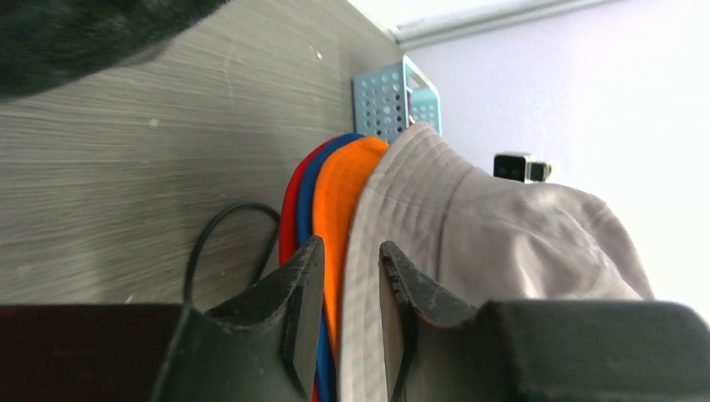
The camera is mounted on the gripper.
Say the depth of pixel (112, 296).
~210 mm
Which lies at a shorter distance from the camera: pixel (336, 29) or pixel (133, 142)?
pixel (133, 142)
Give me the direct distance from pixel (365, 270) to pixel (336, 29).
~419 mm
Calculate the distance from pixel (459, 182) to pixel (268, 309).
~153 mm
For this image, determine the depth of pixel (268, 309).
~75 mm
Guess how far pixel (459, 182) is from the lens.
~203 mm
